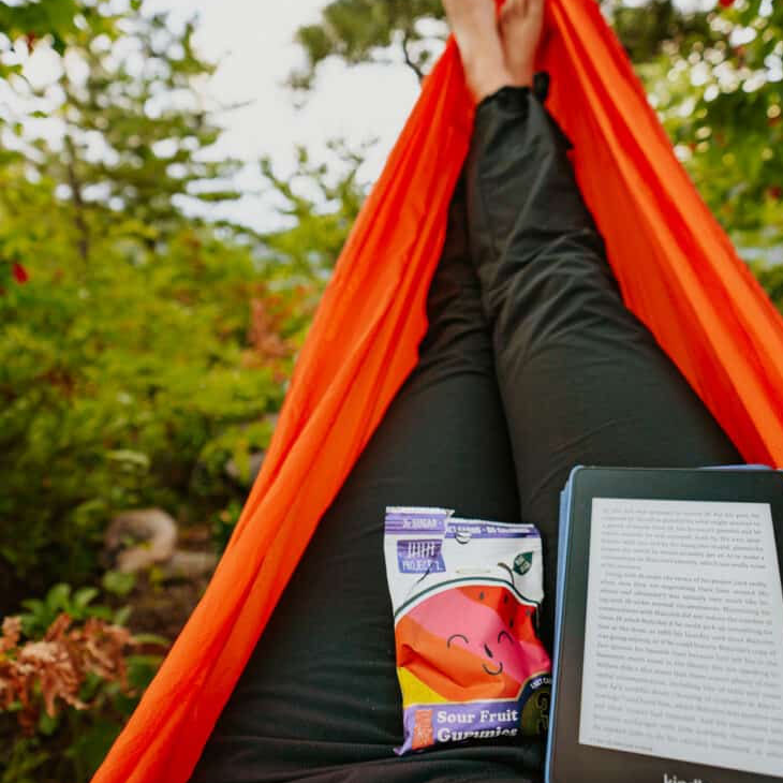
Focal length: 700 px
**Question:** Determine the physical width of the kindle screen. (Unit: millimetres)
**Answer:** 89 millimeters

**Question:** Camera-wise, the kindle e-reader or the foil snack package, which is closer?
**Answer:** the kindle e-reader

